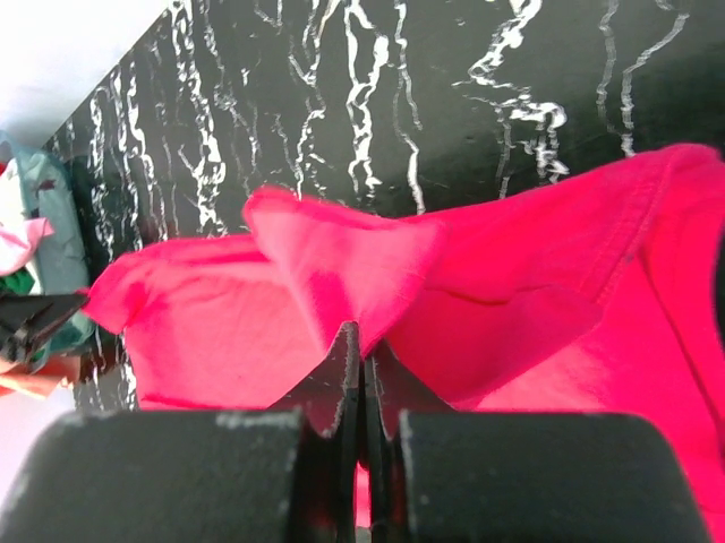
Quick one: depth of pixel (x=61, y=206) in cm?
65.2
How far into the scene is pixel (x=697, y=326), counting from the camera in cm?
21.8
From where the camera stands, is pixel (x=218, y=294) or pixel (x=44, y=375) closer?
pixel (x=218, y=294)
